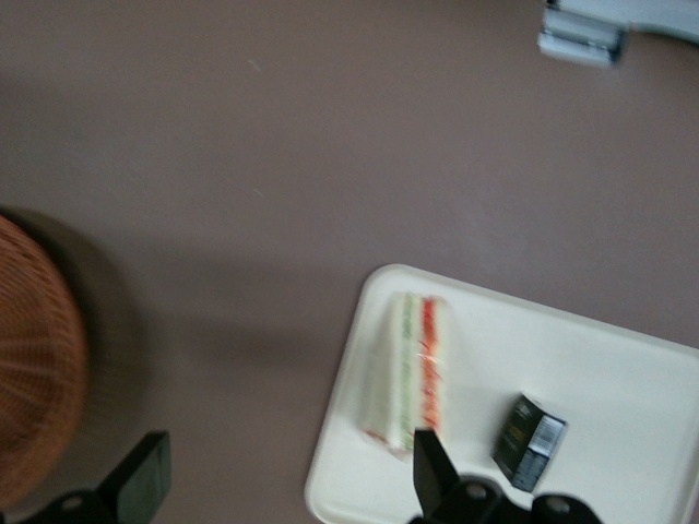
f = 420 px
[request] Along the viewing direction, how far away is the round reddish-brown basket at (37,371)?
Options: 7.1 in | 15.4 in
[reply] 15.4 in
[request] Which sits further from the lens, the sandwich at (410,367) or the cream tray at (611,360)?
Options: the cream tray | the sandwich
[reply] the cream tray
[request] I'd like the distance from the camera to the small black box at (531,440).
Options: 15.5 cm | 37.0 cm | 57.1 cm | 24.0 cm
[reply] 37.0 cm
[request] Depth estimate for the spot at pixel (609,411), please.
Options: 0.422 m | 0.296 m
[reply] 0.422 m
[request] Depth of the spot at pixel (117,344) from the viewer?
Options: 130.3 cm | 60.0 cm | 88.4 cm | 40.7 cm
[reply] 40.7 cm
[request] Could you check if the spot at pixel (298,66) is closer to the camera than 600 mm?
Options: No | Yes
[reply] Yes
